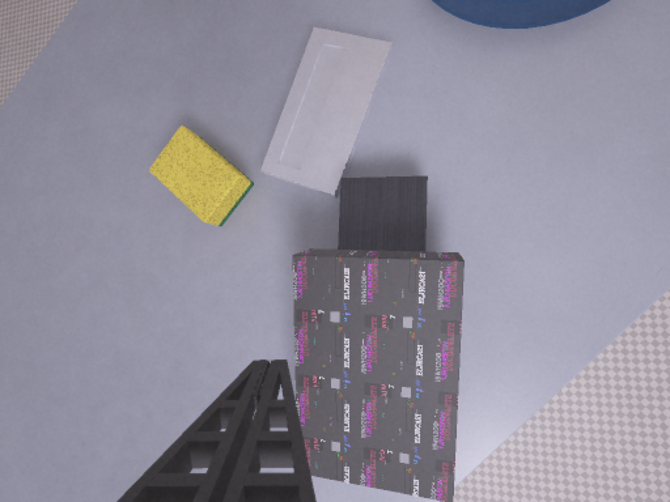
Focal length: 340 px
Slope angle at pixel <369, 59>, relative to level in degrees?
0 deg
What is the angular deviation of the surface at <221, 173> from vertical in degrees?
89 deg
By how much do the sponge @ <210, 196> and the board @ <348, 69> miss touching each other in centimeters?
1.6 centimeters
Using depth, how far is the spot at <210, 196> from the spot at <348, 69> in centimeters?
19.5 centimeters
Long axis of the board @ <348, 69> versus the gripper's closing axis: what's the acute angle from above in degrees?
68 deg
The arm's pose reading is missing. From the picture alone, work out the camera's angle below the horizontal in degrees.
75 deg
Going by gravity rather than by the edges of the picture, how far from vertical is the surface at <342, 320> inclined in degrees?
78 deg
